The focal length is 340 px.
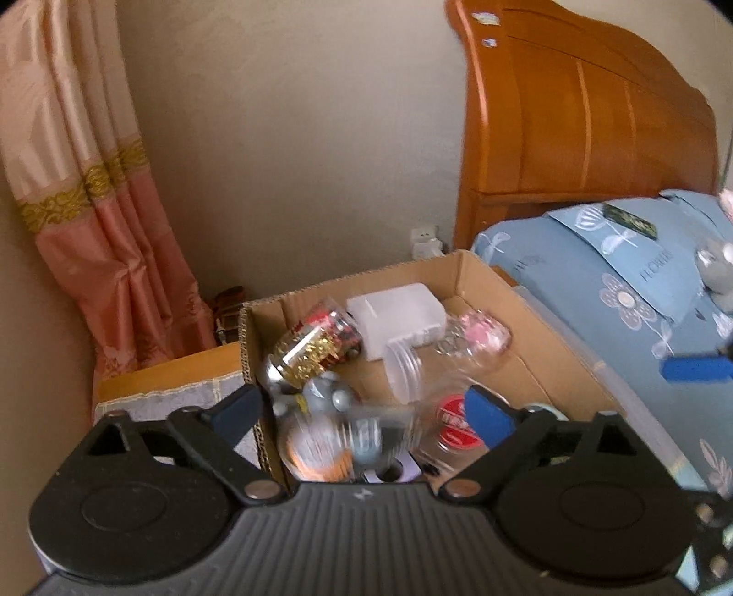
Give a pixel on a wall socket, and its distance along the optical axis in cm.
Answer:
[425,236], 98.5 cm

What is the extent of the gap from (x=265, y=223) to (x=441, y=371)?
2.147 feet

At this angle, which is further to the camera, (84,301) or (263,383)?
(84,301)

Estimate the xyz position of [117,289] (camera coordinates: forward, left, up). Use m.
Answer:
(0.469, 0.415, 0.030)

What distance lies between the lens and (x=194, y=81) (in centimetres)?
55.0

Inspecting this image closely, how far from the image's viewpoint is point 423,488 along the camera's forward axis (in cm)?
6.0

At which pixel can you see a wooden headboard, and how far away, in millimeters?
(573, 115), 659 millimeters

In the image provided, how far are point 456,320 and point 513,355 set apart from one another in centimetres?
7.0

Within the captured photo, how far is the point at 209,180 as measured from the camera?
0.704m

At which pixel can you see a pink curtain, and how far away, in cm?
(92, 206), 36.8 cm

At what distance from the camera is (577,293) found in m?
0.576

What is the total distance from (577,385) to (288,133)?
74.0 centimetres

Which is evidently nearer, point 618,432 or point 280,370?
point 618,432

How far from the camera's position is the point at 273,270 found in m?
0.907

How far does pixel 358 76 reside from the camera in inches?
25.78

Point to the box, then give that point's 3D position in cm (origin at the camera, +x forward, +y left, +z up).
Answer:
(462, 270), at (38.3, -11.4, 4.3)

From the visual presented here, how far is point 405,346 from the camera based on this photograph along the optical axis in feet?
0.902

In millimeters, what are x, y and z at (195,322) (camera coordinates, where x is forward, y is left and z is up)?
(666, 356, -30)

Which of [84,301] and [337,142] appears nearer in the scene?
[84,301]

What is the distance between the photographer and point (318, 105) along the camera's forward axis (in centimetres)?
67.7

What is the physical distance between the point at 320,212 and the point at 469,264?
566 mm
